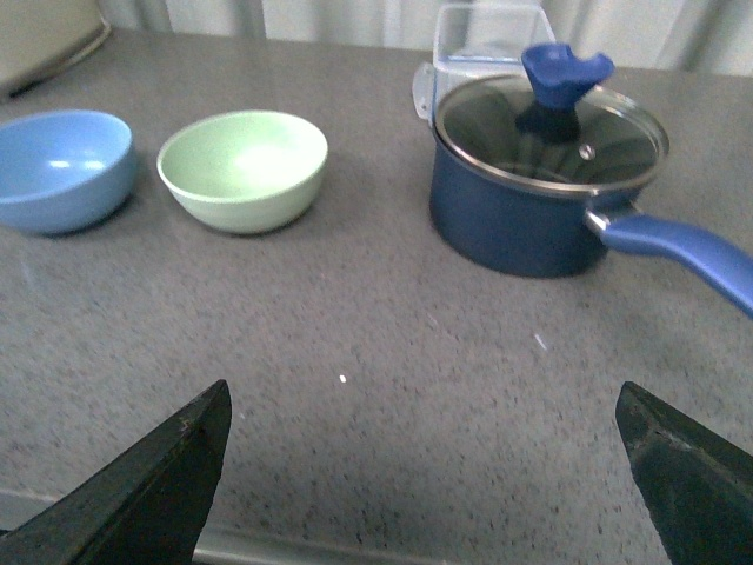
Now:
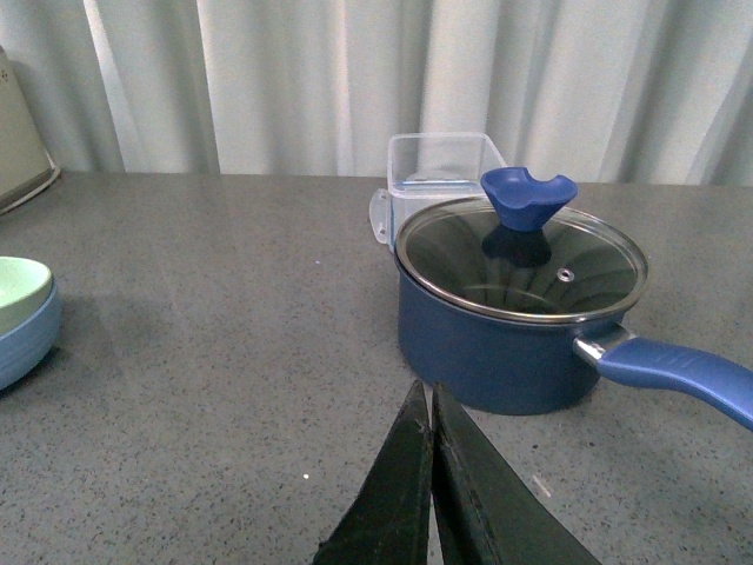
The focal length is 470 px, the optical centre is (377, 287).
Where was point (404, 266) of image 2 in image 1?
[440, 136]
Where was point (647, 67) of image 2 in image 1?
out of view
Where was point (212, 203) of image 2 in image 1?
[259, 68]
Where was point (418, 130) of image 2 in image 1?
[470, 1]
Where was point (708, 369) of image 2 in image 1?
[693, 238]
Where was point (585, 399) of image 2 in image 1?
[590, 270]
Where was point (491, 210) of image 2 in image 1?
[528, 87]
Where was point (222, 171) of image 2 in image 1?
[268, 35]
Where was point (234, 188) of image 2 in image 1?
[280, 55]
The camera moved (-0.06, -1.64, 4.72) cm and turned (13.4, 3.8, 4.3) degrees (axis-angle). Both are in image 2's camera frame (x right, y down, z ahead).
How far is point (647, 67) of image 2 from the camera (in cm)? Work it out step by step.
In image 1: out of view, so can't triangulate
Depth ≈ 62.4 cm
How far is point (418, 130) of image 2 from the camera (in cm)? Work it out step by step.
In image 1: (470, 1)
Lens distortion: small
With the camera's turn undone = (470, 1) rotated by (-13.4, -3.8, -4.3) degrees = (415, 133)
Disparity in x = 415 - 418 = -3 px, too small to triangulate
Depth ≈ 67.8 cm
